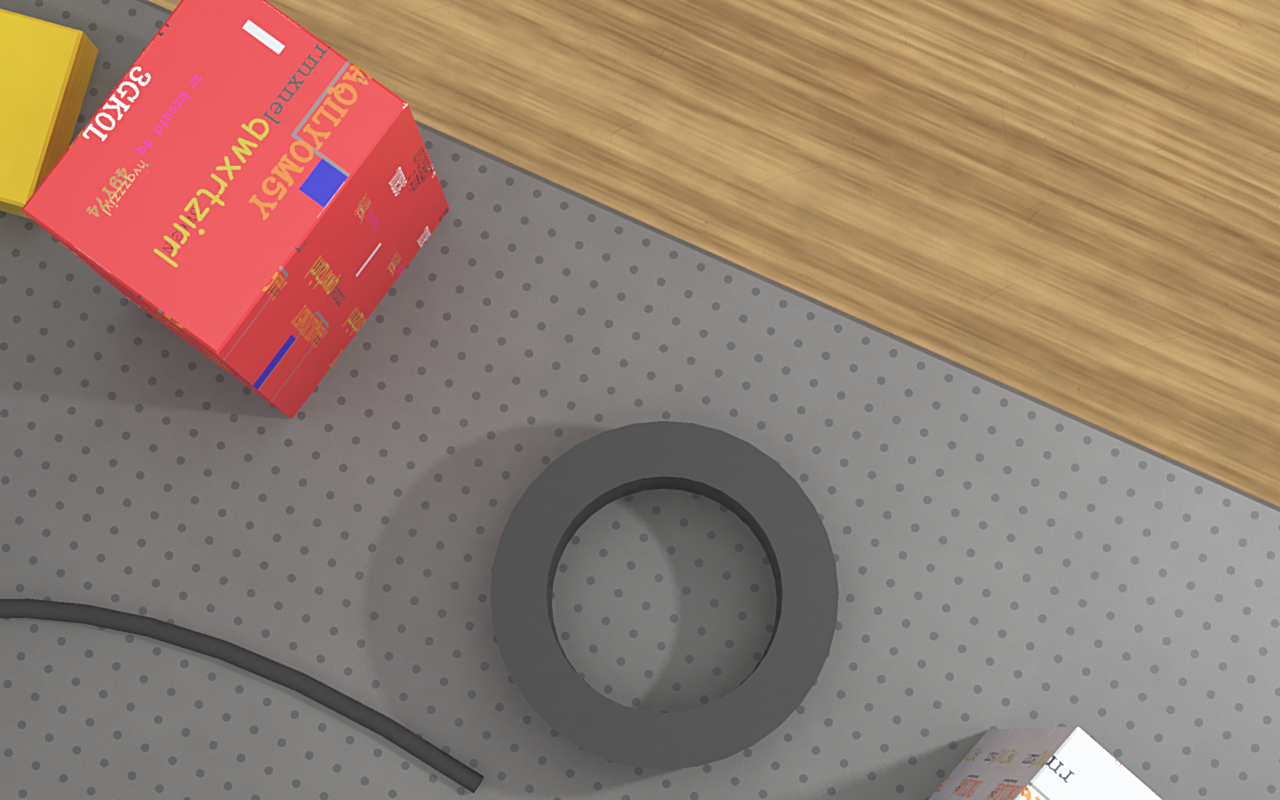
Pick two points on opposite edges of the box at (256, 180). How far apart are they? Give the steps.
Physical span: about 9.2 cm
Opposite edges: (154, 317), (347, 60)
Span in the image = sqrt((347 - 154)^2 + (317 - 60)^2) = 321 px
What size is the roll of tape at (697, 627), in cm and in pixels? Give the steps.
Physical span: about 11.1 cm
Opposite edges: (542, 472), (787, 717)
Span in the image = sqrt((787 - 542)^2 + (717 - 472)^2) = 346 px
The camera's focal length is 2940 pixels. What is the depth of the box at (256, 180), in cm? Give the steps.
Depth = focal length * physical span / span in the image = 2940 * 9.2 / 321 = 84.3 cm
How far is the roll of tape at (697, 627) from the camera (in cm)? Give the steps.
Depth = focal length * physical span / span in the image = 2940 * 11.1 / 346 = 94.3 cm
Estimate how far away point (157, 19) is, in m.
1.016
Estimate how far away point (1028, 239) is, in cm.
178.4
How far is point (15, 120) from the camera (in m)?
0.982
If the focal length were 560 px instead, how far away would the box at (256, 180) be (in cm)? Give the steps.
Depth = focal length * physical span / span in the image = 560 * 9.2 / 321 = 16.0 cm
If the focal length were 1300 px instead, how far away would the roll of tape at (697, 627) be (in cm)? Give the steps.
Depth = focal length * physical span / span in the image = 1300 * 11.1 / 346 = 41.7 cm
